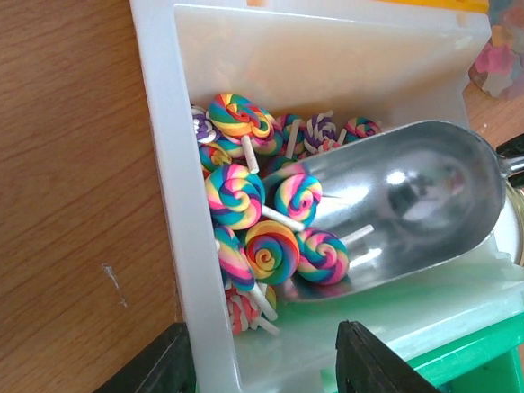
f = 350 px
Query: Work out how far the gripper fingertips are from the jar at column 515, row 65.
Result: 26.9cm
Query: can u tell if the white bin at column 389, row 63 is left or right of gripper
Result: right
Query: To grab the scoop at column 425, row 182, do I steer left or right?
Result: right
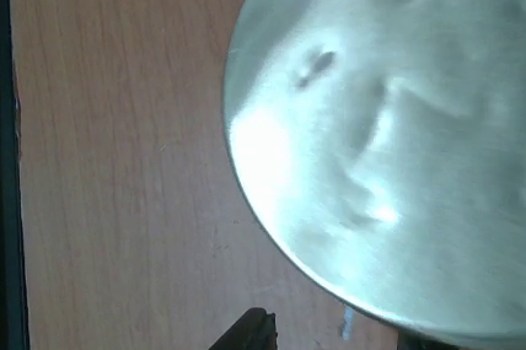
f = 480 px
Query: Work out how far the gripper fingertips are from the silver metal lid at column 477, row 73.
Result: 5.9cm
